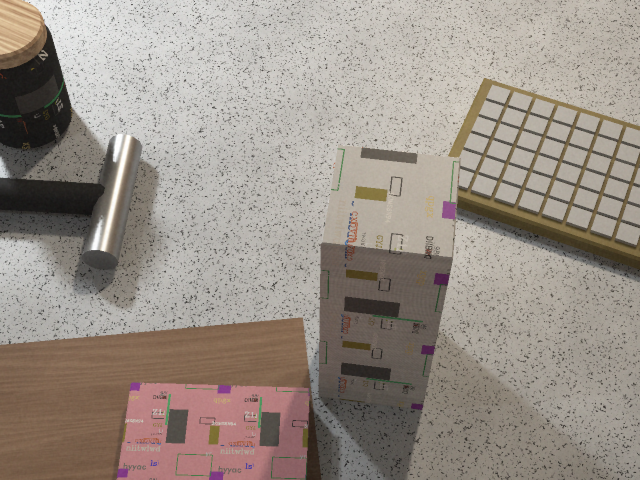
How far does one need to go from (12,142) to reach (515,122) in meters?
0.405

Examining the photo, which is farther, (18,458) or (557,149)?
(557,149)

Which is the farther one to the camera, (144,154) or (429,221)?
(144,154)

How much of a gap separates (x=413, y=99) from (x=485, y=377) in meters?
0.264

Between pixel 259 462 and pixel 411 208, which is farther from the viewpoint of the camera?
pixel 259 462

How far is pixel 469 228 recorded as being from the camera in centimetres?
81.3

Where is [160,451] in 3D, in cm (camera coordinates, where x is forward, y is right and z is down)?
(68.8, -10.4, 13.8)

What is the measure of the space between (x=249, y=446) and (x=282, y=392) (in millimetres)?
44

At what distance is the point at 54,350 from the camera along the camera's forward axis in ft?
2.459

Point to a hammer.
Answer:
(87, 200)

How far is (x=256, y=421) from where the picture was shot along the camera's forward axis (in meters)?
0.700

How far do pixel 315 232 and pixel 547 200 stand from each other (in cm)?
18.0

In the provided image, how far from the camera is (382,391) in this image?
710 millimetres

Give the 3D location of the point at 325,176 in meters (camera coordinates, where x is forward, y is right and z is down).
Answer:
(0.841, 0.004, -0.051)

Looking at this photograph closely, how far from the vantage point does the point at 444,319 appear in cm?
76.7

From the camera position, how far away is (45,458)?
0.703m

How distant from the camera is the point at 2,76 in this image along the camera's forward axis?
779 mm

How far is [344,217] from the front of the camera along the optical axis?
583 mm
